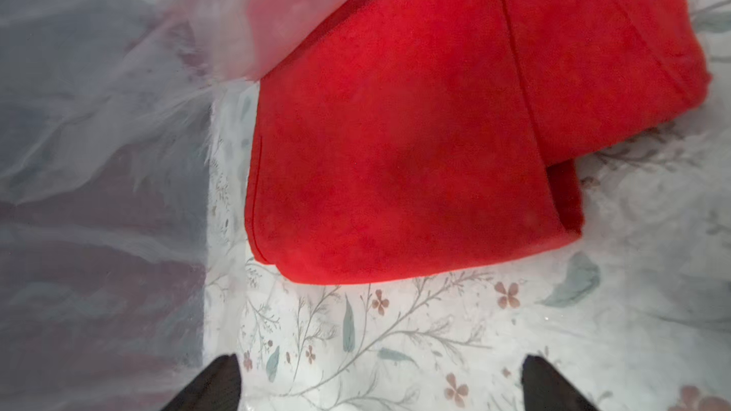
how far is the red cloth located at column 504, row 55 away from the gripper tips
117 millimeters
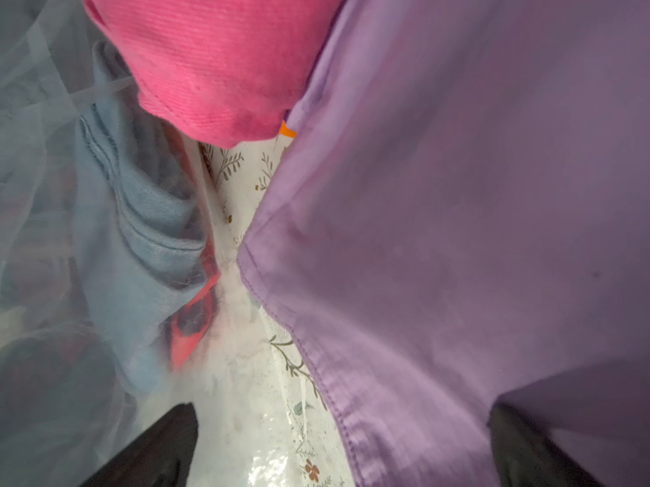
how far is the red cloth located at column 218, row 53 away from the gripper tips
119 millimeters
